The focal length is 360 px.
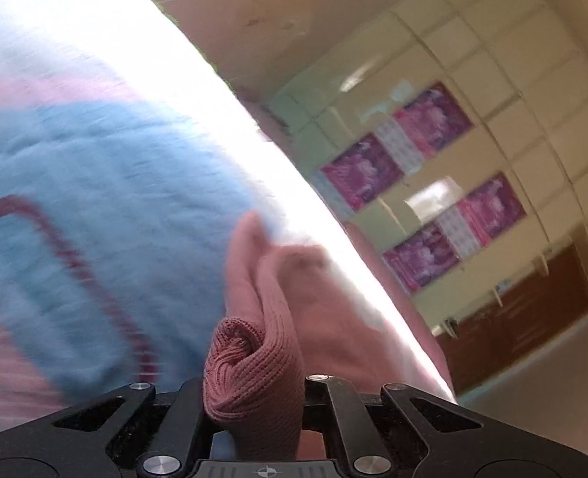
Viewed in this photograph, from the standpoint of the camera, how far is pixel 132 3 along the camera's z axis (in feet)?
1.271

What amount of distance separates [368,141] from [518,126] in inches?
45.70

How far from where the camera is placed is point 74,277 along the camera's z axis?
4.62 inches

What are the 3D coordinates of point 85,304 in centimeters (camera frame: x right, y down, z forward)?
(-7.6, 2.3, 11.4)

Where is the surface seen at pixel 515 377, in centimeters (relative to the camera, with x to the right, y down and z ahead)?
(243.4, 141.1, 314.5)

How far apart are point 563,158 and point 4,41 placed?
3061mm

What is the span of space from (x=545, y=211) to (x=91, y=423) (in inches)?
118.79

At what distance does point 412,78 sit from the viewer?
2259mm

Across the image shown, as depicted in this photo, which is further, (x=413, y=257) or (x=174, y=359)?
(x=413, y=257)

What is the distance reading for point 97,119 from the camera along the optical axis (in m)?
0.186

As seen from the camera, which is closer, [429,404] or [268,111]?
[429,404]

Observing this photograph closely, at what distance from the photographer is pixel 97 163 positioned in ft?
0.546

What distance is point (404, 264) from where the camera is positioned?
8.659 feet

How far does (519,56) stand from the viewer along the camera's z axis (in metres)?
2.021

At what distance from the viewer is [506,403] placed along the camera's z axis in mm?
2946

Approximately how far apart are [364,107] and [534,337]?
9.437ft

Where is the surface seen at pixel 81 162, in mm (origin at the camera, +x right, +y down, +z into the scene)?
(-105, -41, 155)

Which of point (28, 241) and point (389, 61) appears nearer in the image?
point (28, 241)

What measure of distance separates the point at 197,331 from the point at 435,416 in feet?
0.358

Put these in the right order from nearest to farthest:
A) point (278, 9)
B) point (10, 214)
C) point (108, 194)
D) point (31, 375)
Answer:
point (31, 375) < point (10, 214) < point (108, 194) < point (278, 9)

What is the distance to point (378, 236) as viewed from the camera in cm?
261.4

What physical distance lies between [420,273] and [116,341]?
273.6 centimetres

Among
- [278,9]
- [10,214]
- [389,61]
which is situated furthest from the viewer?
[389,61]
